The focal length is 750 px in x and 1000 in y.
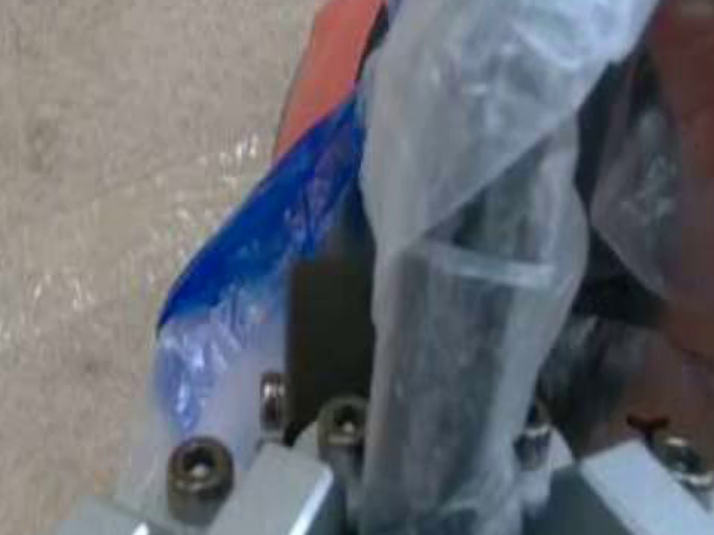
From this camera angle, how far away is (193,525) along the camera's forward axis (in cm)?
9.6

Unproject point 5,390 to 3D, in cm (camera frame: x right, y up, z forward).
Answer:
(-17.8, -4.7, 37.0)

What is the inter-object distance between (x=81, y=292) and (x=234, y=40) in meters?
0.134

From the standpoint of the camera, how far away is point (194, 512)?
0.320ft

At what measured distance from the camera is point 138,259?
1.285 feet

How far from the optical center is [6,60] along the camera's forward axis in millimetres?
381

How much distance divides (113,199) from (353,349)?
0.299 meters

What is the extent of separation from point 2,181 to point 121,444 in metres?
0.120

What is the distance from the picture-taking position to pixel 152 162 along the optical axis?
1.305 feet

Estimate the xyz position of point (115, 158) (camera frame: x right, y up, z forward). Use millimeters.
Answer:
(-129, 44, 393)

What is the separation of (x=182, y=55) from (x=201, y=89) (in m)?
0.017

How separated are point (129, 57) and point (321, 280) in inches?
12.14

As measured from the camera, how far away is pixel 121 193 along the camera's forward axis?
392 millimetres

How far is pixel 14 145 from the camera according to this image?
0.379 metres

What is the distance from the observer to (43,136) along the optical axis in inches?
15.10

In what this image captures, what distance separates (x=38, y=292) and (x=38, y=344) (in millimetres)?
20

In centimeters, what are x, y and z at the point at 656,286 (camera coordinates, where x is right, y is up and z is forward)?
(8.3, -0.4, 21.1)

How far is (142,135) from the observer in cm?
39.7
